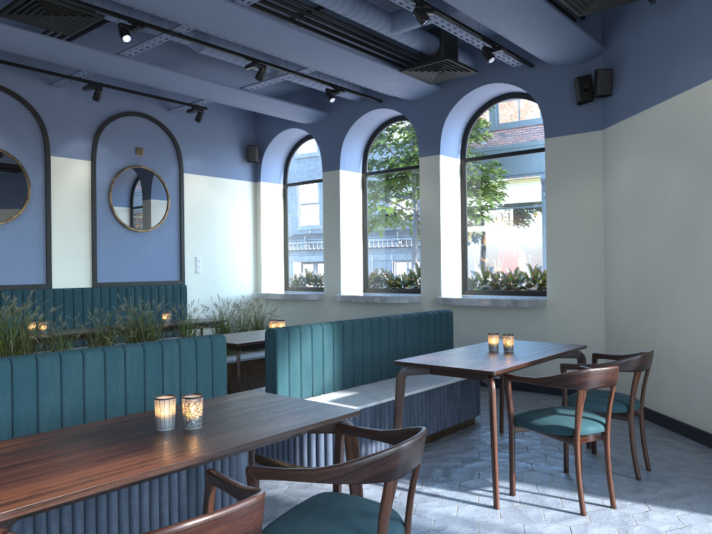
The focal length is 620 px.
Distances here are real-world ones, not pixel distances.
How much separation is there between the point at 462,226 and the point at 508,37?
261 cm

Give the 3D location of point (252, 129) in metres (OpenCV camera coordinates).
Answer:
(-1.58, -2.10, 9.41)

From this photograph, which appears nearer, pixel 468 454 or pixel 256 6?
pixel 468 454

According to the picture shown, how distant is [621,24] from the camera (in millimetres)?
5714

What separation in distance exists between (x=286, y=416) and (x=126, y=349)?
1.22 meters

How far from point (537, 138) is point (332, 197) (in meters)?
2.80

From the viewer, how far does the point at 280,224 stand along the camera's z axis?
381 inches

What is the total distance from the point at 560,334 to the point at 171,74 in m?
4.94

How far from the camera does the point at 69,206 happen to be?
7.26m

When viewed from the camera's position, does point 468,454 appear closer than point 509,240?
Yes

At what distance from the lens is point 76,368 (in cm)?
301

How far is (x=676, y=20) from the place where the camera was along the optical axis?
4866mm

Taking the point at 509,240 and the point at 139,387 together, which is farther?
the point at 509,240

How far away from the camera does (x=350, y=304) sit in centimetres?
823

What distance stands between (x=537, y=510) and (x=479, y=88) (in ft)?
16.3

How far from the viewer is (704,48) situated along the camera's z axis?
14.9 ft

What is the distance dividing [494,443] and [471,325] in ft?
12.1

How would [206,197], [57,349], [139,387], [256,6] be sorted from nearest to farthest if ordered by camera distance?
[139,387], [57,349], [256,6], [206,197]

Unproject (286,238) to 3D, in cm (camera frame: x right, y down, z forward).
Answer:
(-109, -44, 970)

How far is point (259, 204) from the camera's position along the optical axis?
9406mm

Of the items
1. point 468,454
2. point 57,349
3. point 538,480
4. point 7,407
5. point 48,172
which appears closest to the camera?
point 7,407

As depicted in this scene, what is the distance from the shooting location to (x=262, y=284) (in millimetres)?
9389

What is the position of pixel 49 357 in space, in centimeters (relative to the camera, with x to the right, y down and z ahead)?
(-145, 43, 292)
